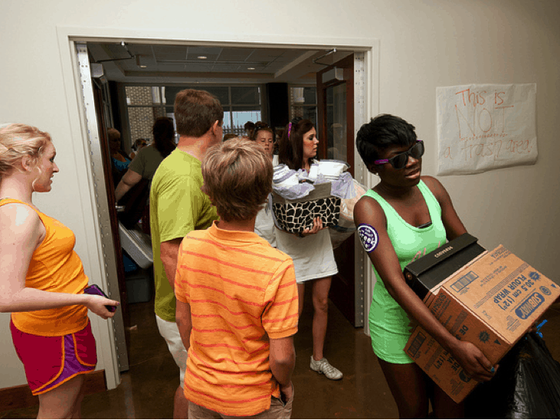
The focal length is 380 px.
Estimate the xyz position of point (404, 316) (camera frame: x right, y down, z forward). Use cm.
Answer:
(43, 37, 128)

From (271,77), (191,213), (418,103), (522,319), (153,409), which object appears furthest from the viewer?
(271,77)

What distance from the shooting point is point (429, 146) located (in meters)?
2.60

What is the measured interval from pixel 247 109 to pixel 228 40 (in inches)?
348

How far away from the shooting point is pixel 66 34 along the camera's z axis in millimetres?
1955

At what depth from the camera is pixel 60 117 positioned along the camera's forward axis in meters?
2.02

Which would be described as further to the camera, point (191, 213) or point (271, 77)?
point (271, 77)

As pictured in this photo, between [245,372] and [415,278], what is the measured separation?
57 cm

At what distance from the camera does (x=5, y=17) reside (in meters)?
1.89

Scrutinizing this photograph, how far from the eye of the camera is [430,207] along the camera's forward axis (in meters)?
1.33

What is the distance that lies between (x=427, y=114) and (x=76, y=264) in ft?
7.49

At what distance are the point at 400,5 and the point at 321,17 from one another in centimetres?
55

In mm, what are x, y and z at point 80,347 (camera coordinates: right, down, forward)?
(-684, 473, 1322)

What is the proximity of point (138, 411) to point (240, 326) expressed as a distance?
1581 millimetres

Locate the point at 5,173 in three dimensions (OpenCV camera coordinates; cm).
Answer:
(-84, -11, 119)

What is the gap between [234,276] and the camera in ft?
3.01

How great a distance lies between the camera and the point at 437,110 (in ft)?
8.41

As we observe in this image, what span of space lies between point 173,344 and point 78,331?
44 centimetres

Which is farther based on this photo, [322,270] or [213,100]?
[322,270]

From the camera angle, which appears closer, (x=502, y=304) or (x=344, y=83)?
(x=502, y=304)

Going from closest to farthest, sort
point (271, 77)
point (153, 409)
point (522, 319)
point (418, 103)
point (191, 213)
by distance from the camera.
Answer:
1. point (522, 319)
2. point (191, 213)
3. point (153, 409)
4. point (418, 103)
5. point (271, 77)

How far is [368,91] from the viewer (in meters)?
2.46

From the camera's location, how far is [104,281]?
2.22m
